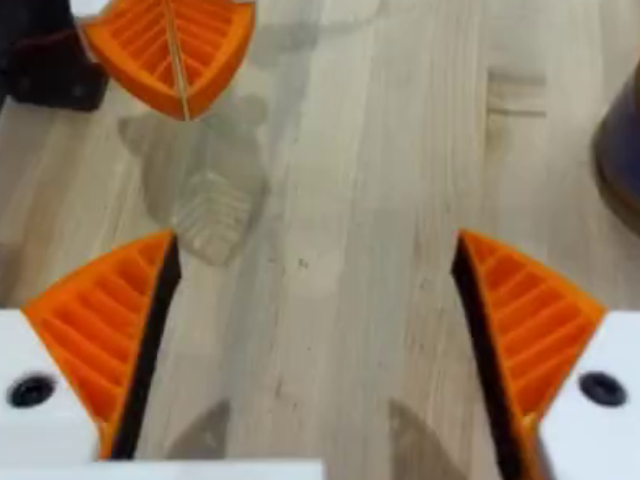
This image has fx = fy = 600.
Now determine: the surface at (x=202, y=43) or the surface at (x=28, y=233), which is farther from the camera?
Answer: surface at (x=28, y=233)
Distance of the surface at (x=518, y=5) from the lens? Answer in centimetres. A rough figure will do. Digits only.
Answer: 51
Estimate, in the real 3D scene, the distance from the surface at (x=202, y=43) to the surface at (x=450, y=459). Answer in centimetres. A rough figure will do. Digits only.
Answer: 27
